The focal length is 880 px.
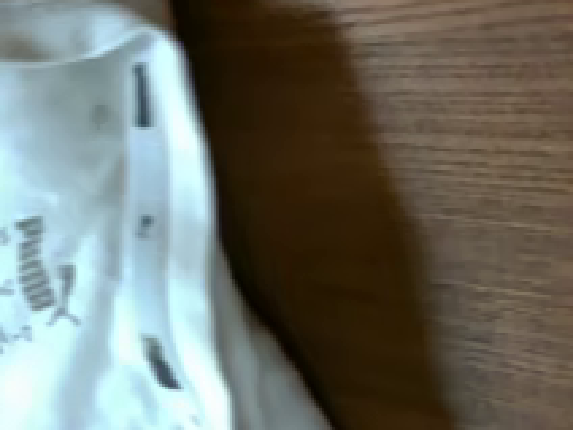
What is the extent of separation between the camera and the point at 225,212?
0.705ft

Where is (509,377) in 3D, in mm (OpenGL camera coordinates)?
(46, -34, -190)

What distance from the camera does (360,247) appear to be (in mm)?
199

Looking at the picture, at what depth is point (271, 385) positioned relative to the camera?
0.196 m

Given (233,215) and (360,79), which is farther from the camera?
(233,215)

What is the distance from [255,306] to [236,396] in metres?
0.039

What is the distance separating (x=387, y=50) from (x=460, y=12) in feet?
0.056

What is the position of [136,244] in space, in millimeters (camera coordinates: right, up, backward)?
(-32, -6, -185)

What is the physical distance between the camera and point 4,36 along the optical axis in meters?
0.176

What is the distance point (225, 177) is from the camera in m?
0.212

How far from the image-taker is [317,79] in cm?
19.3

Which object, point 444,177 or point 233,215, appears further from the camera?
point 233,215

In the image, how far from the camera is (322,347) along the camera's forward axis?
0.694ft

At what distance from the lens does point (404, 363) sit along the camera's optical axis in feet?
0.663

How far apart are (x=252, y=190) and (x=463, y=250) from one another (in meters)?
0.052

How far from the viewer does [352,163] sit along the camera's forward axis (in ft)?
0.638

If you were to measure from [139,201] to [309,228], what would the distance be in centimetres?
4.2

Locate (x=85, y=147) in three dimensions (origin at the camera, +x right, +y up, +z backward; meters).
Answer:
(-0.043, 0.014, -0.182)

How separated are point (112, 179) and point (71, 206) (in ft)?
0.034

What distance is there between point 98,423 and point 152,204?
5.3cm

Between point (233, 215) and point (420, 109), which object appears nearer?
point (420, 109)
